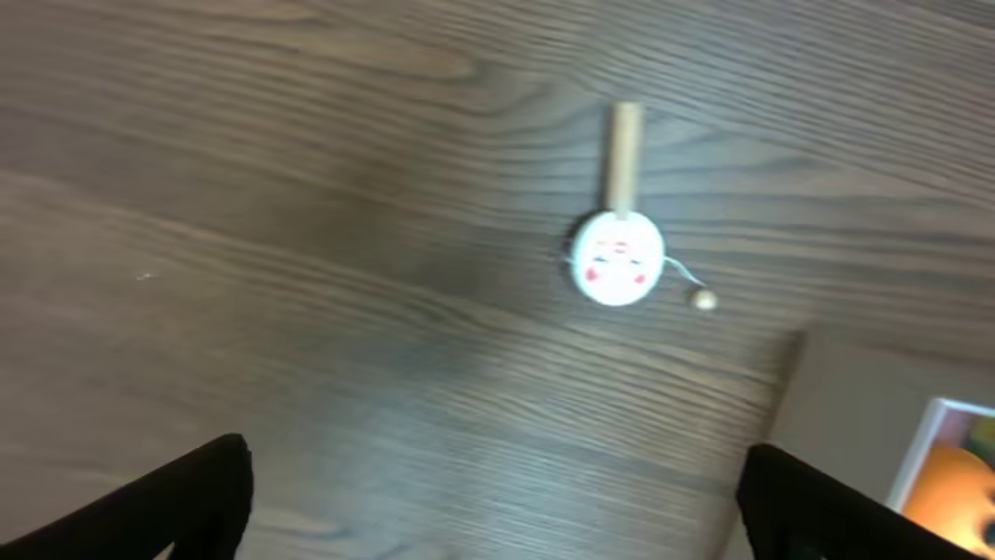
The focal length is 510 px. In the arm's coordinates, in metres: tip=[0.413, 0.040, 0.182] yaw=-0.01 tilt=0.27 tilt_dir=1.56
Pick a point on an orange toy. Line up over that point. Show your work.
Orange toy: pixel (952, 506)
Going straight down, the gripper lands at: (499, 277)
Error right in the picture ≈ 0.218 m
Error up in the picture ≈ -0.097 m
Picture right, in the arm's axes = (cos(yaw), sin(yaw)) = (cos(-0.01), sin(-0.01)) = (1.000, -0.010)
Picture up, in the arm's axes = (-sin(yaw), cos(yaw)) = (0.010, 1.000)
Move = error right × picture right + error up × picture up = 0.218 × (1.000, -0.010) + (-0.097) × (0.010, 1.000) = (0.217, -0.099) m
New position = tip + move = (0.413, 0.040) + (0.217, -0.099) = (0.630, -0.059) m
Length of the move = √(0.217² + (-0.099)²) = 0.239 m
Lined up to begin with (within 0.02 m)? 0.239 ≥ 0.02, so no
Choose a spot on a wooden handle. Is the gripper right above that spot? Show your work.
Wooden handle: pixel (627, 111)
Going straight down, the gripper lands at: (499, 277)
Error right in the picture ≈ 0.065 m
Error up in the picture ≈ 0.090 m
Picture right, in the arm's axes = (cos(yaw), sin(yaw)) = (cos(-0.01), sin(-0.01)) = (1.000, -0.010)
Picture up, in the arm's axes = (-sin(yaw), cos(yaw)) = (0.010, 1.000)
Move = error right × picture right + error up × picture up = 0.065 × (1.000, -0.010) + 0.090 × (0.010, 1.000) = (0.066, 0.089) m
New position = tip + move = (0.413, 0.040) + (0.066, 0.089) = (0.479, 0.129) m
Length of the move = √(0.066² + 0.089²) = 0.111 m
Lined up (within 0.02 m)? 0.111 ≥ 0.02, so no
